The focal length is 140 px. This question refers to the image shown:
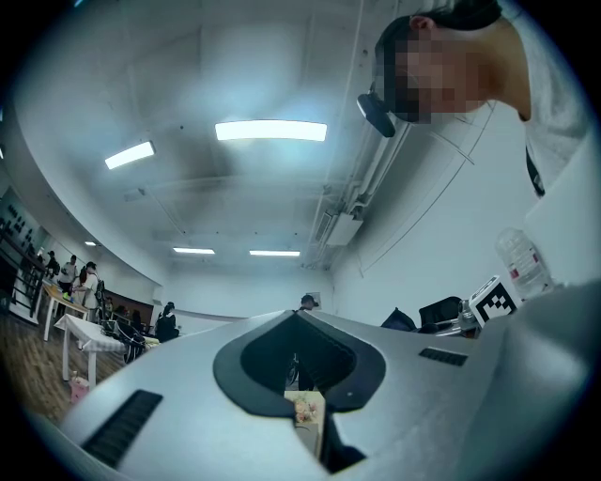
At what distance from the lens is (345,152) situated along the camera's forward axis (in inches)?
83.93

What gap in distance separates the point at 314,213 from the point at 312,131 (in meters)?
1.999

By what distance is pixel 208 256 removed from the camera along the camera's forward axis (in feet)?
13.515

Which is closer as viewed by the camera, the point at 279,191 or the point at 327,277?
the point at 279,191

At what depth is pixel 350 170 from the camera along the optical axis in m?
2.054

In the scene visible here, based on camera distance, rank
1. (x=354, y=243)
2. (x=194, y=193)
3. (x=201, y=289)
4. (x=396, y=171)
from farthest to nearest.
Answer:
(x=201, y=289)
(x=354, y=243)
(x=194, y=193)
(x=396, y=171)

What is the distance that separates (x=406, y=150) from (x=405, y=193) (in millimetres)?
664

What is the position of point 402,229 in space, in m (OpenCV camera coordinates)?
(1.541, -0.154, 1.808)

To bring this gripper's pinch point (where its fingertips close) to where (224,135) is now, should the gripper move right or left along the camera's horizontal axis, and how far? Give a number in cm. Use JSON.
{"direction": "left", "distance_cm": 78.4}

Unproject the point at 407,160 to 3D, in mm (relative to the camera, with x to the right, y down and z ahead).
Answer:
(1588, -1166, 1594)

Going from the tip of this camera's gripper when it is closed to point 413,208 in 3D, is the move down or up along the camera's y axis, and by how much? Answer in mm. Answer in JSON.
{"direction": "up", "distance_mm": 491}

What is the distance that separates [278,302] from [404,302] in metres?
3.295

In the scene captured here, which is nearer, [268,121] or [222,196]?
[268,121]

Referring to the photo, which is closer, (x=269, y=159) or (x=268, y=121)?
(x=268, y=121)

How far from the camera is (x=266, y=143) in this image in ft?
6.387

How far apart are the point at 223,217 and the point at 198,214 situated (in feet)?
1.999

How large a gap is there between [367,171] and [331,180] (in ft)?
2.771

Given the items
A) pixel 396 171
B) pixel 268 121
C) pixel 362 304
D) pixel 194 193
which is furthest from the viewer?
pixel 362 304

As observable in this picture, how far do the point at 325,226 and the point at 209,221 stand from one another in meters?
2.715

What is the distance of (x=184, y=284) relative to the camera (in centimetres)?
376.0

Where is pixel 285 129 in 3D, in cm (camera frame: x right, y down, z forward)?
(-12.2, -113.5, 122.5)

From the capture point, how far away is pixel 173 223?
283.6cm

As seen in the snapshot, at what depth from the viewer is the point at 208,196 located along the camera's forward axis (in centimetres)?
255.7

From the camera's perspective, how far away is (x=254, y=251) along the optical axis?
318.9 cm

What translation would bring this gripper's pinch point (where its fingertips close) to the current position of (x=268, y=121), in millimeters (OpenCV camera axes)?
(-303, -1231, 1036)

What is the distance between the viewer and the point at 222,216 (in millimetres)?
3032

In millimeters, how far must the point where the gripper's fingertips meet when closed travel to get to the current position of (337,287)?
4338
